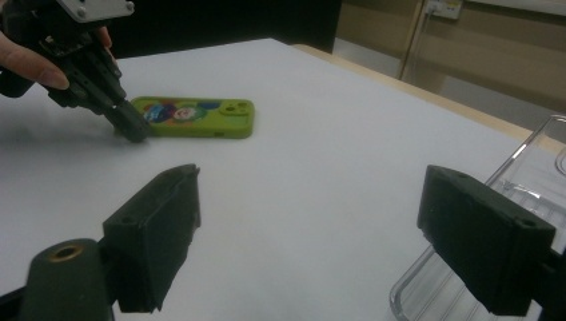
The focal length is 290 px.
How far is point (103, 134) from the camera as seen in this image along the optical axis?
0.315 m

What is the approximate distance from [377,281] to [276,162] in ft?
0.479

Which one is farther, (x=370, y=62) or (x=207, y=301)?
(x=370, y=62)

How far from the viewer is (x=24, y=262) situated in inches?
7.44

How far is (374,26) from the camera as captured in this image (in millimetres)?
1783

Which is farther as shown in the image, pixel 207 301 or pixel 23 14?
pixel 23 14

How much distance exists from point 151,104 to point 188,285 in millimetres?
246

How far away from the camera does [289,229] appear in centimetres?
22.6

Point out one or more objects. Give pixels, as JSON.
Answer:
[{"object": "clear plastic tray", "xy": [438, 288]}]

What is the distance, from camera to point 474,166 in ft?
1.031

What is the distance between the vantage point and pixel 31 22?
23.0cm

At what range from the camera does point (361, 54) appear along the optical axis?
1938 mm

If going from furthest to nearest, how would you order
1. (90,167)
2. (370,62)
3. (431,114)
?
(370,62) > (431,114) > (90,167)

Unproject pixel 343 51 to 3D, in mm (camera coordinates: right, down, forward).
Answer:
(429, -768, 2038)

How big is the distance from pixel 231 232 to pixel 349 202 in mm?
104

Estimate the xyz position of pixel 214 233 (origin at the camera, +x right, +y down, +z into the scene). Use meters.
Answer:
(-0.051, 0.055, 0.218)

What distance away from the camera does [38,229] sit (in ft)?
0.689

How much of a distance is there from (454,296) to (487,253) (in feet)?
0.474
